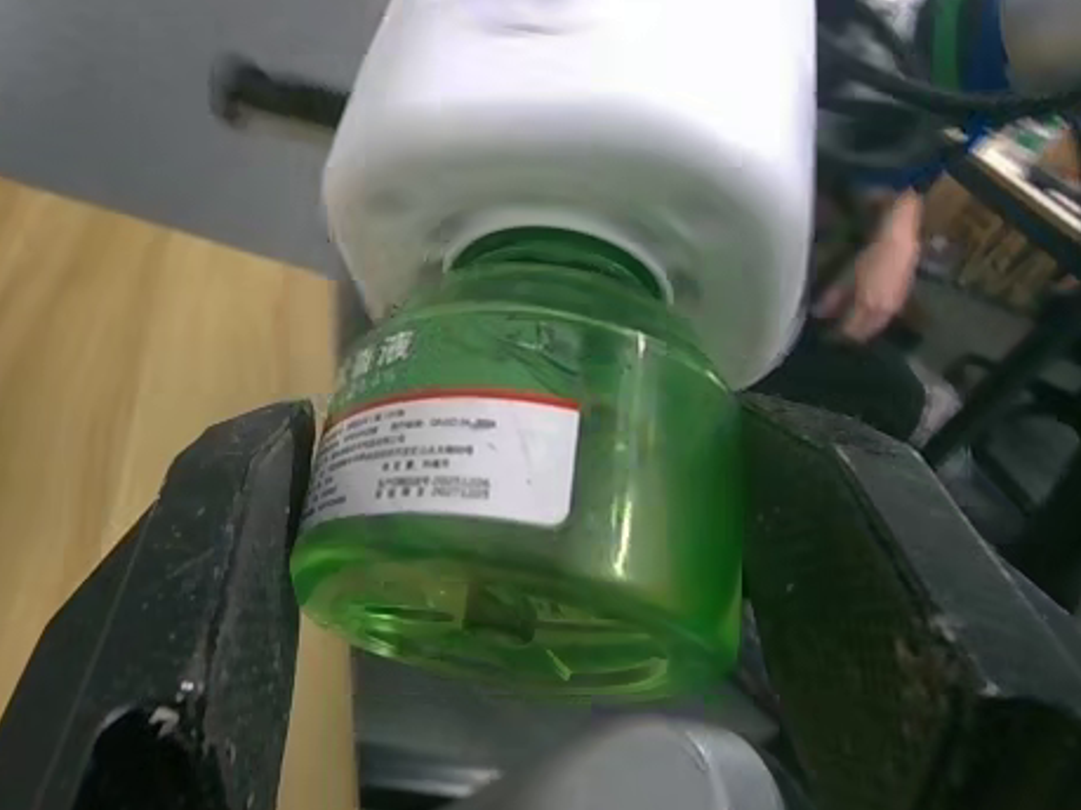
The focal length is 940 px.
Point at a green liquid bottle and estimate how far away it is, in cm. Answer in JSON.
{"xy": [521, 526], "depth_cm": 7.3}
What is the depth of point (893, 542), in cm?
6.5
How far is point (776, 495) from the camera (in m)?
0.08
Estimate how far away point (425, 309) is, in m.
0.09
